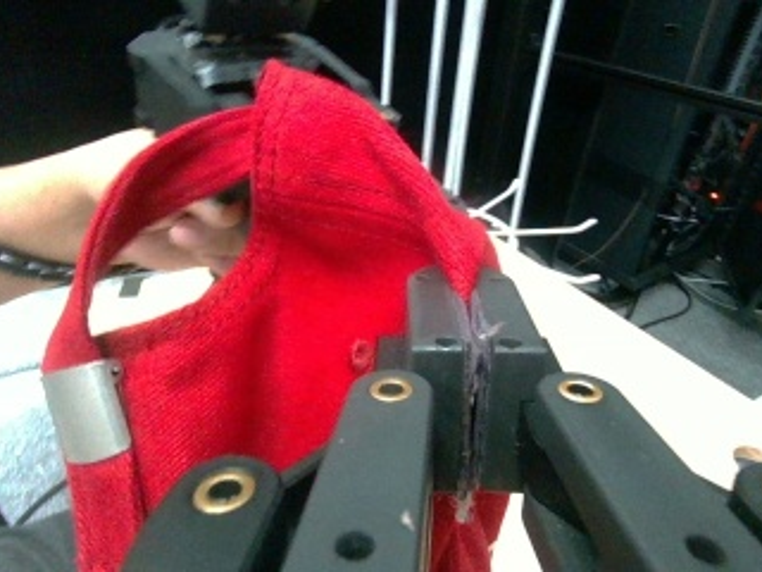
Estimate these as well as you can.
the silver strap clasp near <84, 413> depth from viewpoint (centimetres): 10.5
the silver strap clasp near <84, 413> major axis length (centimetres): 2.0
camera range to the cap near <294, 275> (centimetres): 13.7
